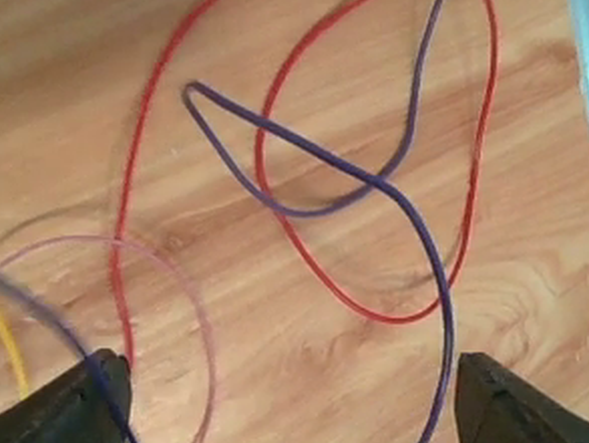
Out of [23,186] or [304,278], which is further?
[304,278]

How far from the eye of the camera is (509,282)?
271 mm

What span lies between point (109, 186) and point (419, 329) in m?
0.11

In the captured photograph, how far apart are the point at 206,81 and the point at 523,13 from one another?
10.7cm

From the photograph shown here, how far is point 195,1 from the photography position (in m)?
0.20

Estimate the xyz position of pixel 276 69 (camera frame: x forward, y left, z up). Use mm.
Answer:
(217, 5, 41)

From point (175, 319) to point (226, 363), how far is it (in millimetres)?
22

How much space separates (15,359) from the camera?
0.663ft

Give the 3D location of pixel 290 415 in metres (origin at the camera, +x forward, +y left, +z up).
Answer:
(0.243, 0.001, -0.061)

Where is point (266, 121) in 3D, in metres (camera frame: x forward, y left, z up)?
(0.219, 0.008, 0.027)

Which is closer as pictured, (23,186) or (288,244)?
(23,186)

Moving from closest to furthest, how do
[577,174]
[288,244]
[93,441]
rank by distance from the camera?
[93,441] < [288,244] < [577,174]

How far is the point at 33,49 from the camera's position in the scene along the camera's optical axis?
189mm

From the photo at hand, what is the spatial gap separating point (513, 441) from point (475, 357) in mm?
33

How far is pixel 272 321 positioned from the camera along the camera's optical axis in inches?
9.17

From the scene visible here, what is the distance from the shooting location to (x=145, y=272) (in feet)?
0.70

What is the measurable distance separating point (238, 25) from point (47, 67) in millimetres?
51

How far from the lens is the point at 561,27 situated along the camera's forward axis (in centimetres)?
25.6

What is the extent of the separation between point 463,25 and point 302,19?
0.05m

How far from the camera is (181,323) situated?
0.22 meters

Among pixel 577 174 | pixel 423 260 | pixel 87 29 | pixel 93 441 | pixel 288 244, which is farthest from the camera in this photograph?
pixel 577 174

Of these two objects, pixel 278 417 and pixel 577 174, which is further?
pixel 577 174

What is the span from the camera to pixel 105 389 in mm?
128
